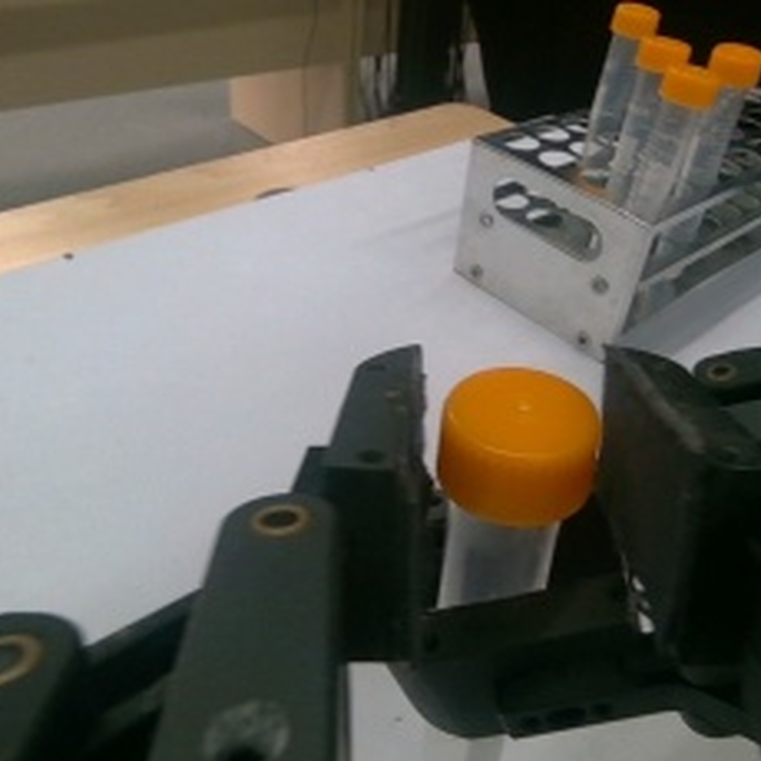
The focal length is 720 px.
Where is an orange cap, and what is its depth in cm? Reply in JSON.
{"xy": [521, 425], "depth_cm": 9.5}
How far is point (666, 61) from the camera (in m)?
0.30
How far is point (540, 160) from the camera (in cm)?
32.8
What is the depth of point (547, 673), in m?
0.10
